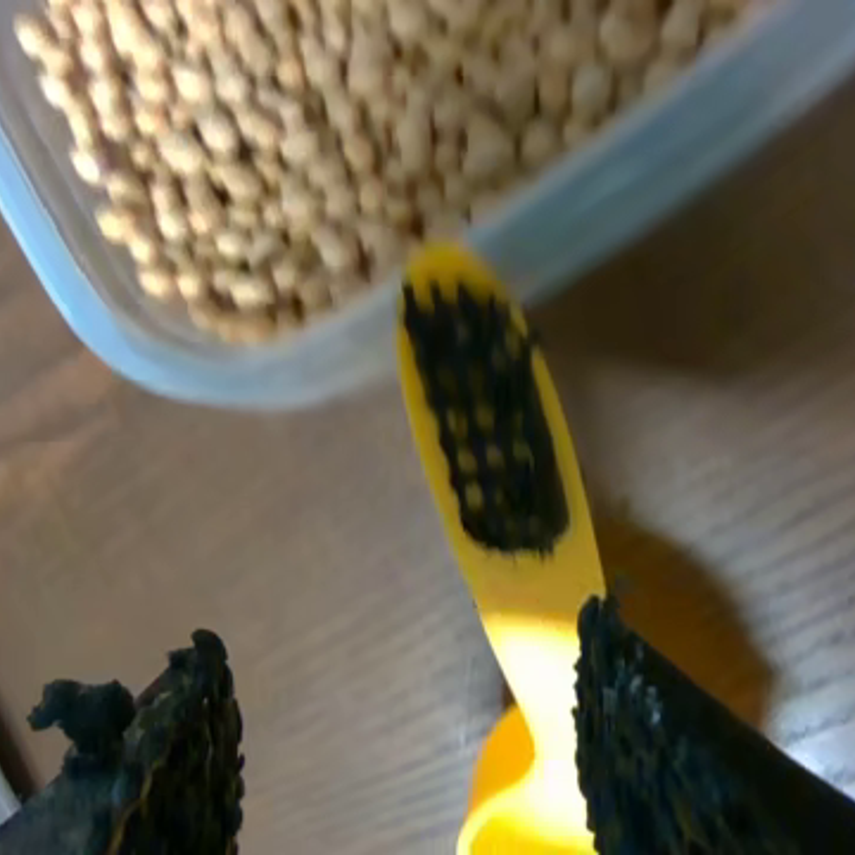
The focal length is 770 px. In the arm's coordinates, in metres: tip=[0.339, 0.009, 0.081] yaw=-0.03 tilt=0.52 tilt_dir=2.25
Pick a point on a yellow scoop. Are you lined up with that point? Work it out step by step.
Yellow scoop: at (533, 585)
Where the gripper would land: (519, 558)
Offset right in the picture ≈ 0.014 m
Offset up in the picture ≈ 0.010 m (measured in the arm's xy plane; from this camera angle, the point appears below the landing spot)
Picture right, in the arm's axes = (cos(yaw), sin(yaw)) = (cos(-0.03), sin(-0.03)) = (1.000, -0.030)
Picture up, in the arm's axes = (-sin(yaw), cos(yaw)) = (0.030, 1.000)
Move = offset right × picture right + offset up × picture up = 0.014 × (1.000, -0.030) + 0.010 × (0.030, 1.000) = (0.014, 0.010) m
Target = tip + move = (0.339, 0.009) + (0.014, 0.010) = (0.353, 0.019) m
Length of the move = √(0.014² + 0.010²) = 0.017 m
Lined up (within 0.02 m)? 0.017 < 0.02, so yes
